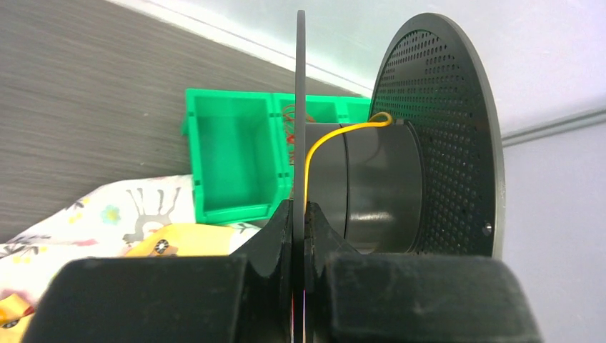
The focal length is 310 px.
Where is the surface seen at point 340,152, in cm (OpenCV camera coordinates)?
(2.0, -1.1, 16.1)

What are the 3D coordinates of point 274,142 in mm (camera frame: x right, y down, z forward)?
(-40, -44, 441)

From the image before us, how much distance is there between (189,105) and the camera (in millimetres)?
395

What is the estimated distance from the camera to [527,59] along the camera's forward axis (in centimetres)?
54.0

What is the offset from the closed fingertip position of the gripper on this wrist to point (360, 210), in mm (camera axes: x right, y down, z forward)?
(32, 1, 7)

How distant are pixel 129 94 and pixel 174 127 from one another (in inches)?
2.92

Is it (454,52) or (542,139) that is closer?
(454,52)

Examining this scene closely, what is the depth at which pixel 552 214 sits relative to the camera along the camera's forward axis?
709 mm

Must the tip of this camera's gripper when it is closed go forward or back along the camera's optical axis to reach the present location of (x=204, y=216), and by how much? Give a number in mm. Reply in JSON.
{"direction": "forward", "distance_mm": 257}

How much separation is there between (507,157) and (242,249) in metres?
0.93

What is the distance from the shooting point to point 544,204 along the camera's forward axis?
728 mm

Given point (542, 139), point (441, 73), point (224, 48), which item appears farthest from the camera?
point (542, 139)

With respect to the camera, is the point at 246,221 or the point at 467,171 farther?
the point at 246,221

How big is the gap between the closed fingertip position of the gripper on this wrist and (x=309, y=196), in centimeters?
1.0

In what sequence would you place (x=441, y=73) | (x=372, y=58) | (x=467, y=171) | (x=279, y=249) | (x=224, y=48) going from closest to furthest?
(x=279, y=249) → (x=467, y=171) → (x=441, y=73) → (x=224, y=48) → (x=372, y=58)

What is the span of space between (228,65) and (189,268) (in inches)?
20.97

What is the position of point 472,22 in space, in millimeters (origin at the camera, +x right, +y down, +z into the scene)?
(262, -234, 474)

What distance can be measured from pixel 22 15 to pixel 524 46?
0.74 meters

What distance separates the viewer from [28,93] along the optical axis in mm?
381

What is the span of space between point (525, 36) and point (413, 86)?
47.0 cm

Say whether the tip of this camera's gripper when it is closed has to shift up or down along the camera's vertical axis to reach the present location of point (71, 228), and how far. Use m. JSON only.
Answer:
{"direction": "down", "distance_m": 0.046}

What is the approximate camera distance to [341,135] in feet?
0.54

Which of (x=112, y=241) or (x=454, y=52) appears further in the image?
(x=112, y=241)

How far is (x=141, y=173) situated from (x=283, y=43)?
330mm

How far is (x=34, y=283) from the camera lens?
0.34m

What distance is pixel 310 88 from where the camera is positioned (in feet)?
1.93

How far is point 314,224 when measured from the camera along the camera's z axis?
0.11 meters
